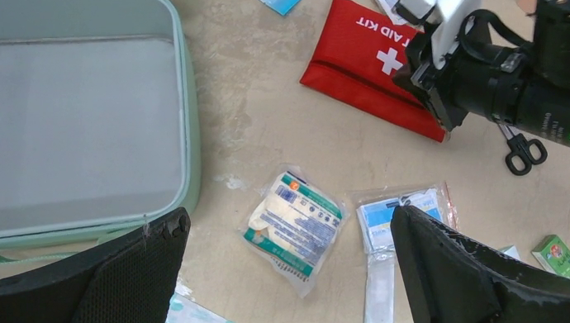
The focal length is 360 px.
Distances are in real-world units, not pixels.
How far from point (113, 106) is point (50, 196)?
108 mm

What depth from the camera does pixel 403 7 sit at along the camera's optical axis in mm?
231

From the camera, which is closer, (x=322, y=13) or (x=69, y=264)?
(x=69, y=264)

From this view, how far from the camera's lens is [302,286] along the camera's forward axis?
1.176 feet

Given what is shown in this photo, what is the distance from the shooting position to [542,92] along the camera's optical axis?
0.224 metres

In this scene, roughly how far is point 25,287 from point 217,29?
1.343ft

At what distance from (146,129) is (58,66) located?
0.117m

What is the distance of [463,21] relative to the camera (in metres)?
0.250

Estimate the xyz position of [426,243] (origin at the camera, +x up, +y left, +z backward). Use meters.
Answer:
(-0.028, -0.049, -0.119)

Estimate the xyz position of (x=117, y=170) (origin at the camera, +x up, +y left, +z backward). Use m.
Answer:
(-0.009, 0.171, -0.381)

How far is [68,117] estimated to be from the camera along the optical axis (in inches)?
15.28

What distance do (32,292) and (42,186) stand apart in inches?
14.06

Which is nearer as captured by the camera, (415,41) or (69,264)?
(69,264)

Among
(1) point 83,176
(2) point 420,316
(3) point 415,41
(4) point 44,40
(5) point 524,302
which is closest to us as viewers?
(5) point 524,302

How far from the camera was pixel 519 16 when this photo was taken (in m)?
0.483

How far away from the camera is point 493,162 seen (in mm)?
428

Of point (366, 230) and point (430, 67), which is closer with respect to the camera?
point (430, 67)

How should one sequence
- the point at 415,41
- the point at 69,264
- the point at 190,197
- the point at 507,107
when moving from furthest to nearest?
the point at 190,197 > the point at 415,41 > the point at 507,107 > the point at 69,264

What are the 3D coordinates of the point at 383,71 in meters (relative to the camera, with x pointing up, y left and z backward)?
(0.108, -0.119, -0.416)

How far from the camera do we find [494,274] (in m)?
0.080

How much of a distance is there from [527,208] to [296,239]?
29.5 cm

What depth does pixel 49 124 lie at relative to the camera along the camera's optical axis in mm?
385

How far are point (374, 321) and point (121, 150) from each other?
0.323 meters
